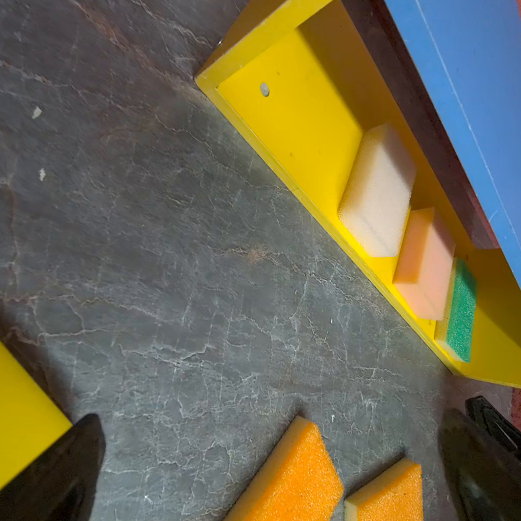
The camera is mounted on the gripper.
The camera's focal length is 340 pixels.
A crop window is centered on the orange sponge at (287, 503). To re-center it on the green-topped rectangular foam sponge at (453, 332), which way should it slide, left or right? right
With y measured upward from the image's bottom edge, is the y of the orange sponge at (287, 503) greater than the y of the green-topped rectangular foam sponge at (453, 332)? no
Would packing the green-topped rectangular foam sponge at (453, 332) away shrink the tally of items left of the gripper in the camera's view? no
